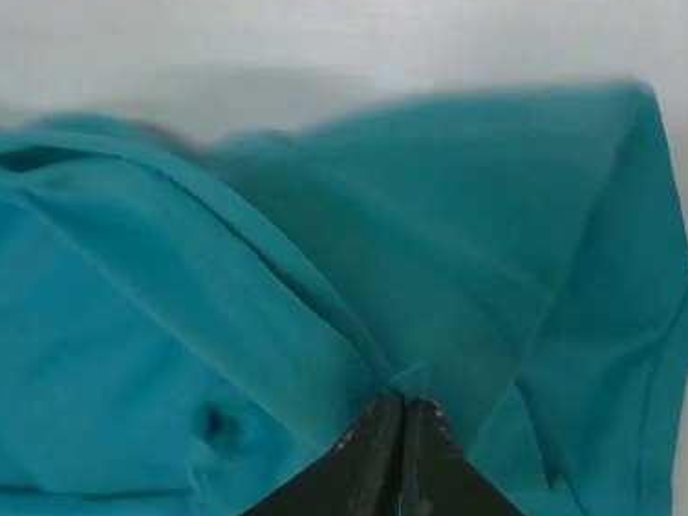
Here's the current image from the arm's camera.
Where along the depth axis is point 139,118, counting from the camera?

I'd estimate 27.7 centimetres.

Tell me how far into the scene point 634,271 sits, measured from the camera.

Around 23.9 centimetres.

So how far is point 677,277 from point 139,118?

Looks like 20.0 centimetres.

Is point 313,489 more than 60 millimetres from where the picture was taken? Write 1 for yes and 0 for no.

1

